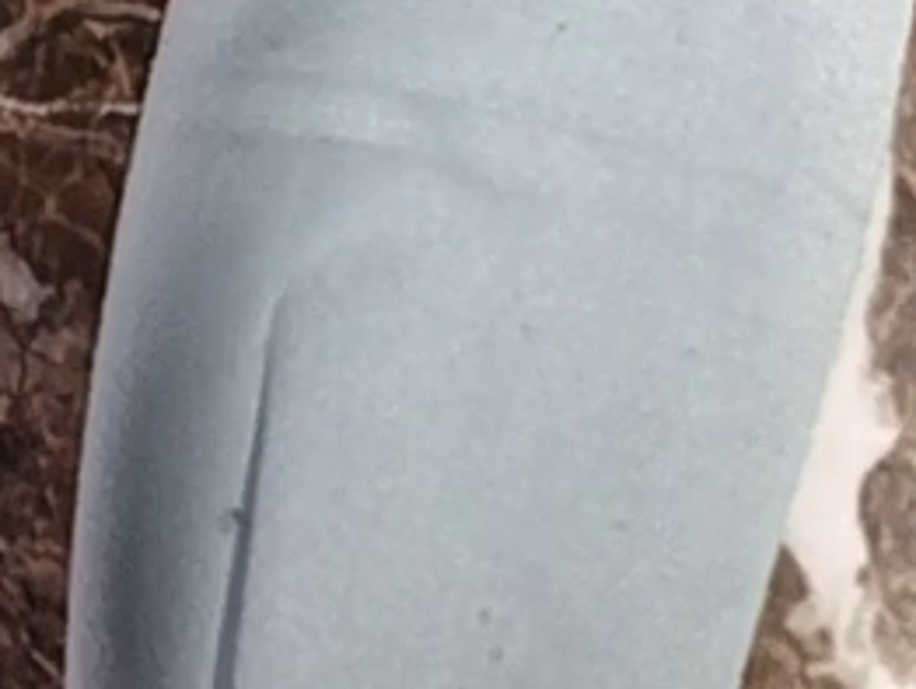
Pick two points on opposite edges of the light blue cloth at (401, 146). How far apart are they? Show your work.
Actual span ≈ 6.9 cm
Edge pixels: (152, 88), (857, 254)
Apparent span = √((857 − 152)² + (254 − 88)²) = 724 px
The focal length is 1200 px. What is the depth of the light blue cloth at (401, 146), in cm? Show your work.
Distance from the camera = focal length × actual span ÷ apparent span = 1200 × 6.9 ÷ 724 = 11.4 cm
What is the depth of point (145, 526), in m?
0.108
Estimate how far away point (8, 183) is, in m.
0.113
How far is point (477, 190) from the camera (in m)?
0.112
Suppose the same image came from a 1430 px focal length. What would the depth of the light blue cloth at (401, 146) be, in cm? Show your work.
Distance from the camera = focal length × actual span ÷ apparent span = 1430 × 6.9 ÷ 724 = 13.6 cm
